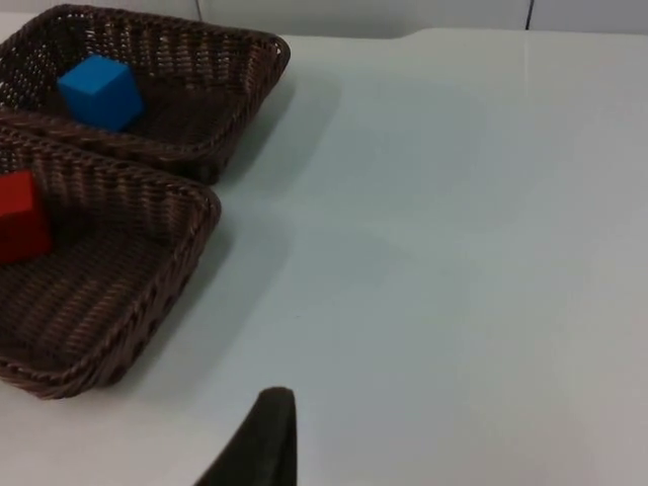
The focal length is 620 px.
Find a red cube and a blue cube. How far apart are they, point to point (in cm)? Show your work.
Red cube: pixel (20, 218), depth ≈ 48.4 cm
Blue cube: pixel (99, 91), depth ≈ 57.1 cm
Difference in the image plane ≈ 12.6 cm
Depth difference = 57.1 − 48.4 = 8.7 cm
Distance = √(difference in the image plane² + depth difference²) = √(12.6² + 8.7²) = 15.3 cm
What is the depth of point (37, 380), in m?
0.386
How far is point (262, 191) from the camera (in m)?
0.570
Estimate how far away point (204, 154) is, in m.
0.508
